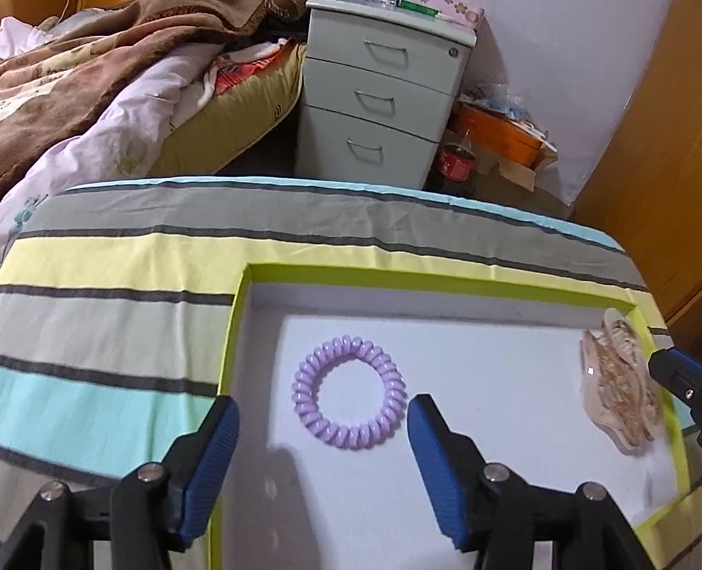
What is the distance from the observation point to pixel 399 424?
6.16 inches

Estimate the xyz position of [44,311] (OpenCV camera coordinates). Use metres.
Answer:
(-0.180, 0.012, 0.152)

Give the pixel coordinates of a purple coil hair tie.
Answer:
(348,393)

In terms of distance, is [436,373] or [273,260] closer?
[436,373]

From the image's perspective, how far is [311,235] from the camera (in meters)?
0.226

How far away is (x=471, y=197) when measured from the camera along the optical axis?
113.8 cm

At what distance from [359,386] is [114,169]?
0.430m

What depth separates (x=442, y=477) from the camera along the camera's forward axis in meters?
0.080

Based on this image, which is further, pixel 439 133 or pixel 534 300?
pixel 439 133

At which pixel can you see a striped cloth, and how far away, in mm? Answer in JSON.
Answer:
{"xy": [107, 317], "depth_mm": 160}

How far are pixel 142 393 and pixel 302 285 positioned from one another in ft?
0.311

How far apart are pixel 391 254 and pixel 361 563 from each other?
17.7 centimetres

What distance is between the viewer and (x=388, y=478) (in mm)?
139

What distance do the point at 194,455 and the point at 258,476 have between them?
6.1 cm

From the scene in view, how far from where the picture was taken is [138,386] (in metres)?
0.142

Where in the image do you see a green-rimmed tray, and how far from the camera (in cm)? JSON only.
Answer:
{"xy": [234, 335], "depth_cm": 14.3}

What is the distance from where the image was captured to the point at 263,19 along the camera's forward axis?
741mm

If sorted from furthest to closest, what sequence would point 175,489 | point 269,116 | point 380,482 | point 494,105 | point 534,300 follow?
1. point 494,105
2. point 269,116
3. point 534,300
4. point 380,482
5. point 175,489

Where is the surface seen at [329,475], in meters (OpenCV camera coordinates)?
(-0.008, 0.081, 0.136)

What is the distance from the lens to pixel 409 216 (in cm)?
25.7
